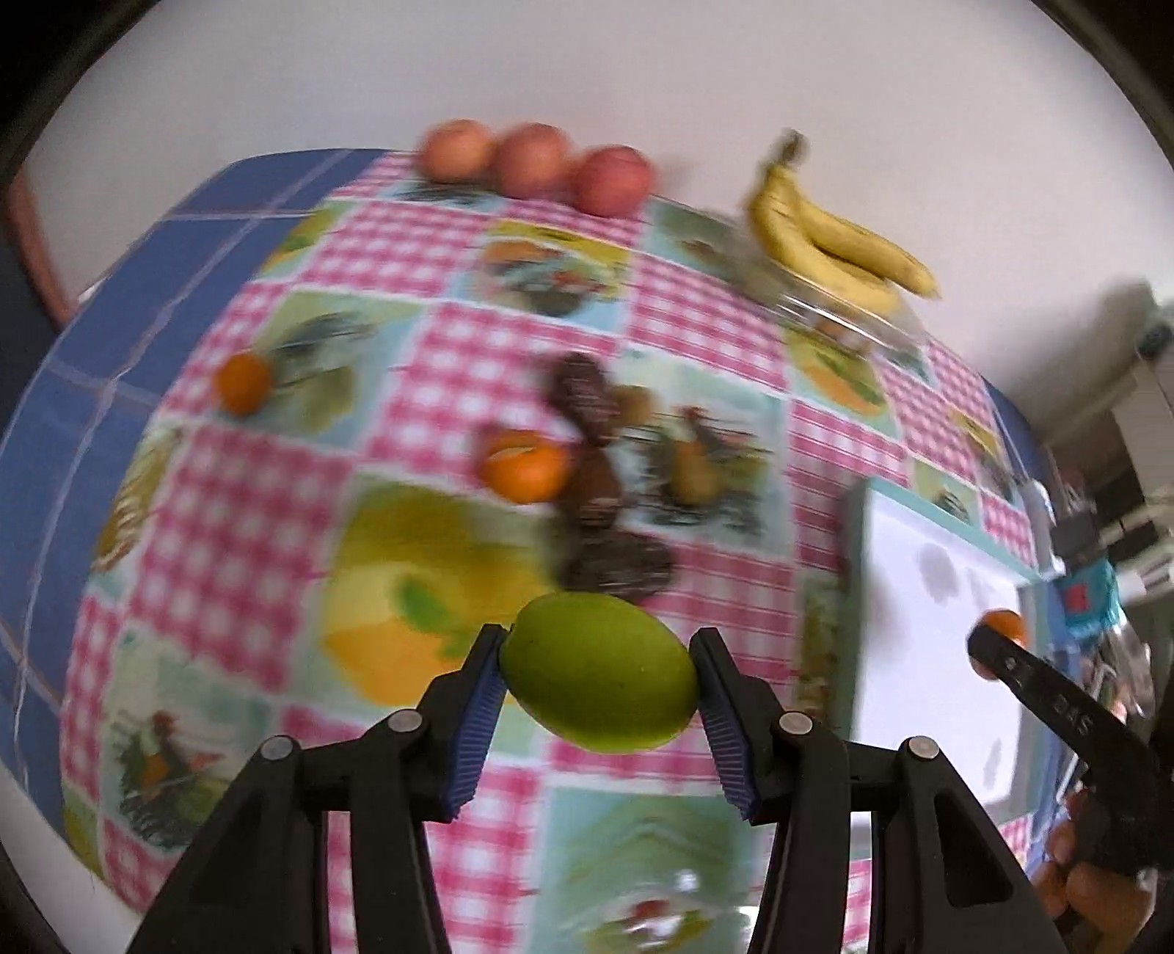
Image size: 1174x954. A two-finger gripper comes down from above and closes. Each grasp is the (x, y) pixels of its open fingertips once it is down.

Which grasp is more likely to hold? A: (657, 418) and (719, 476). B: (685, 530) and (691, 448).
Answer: B

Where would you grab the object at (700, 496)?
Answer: [[654, 456], [720, 517]]

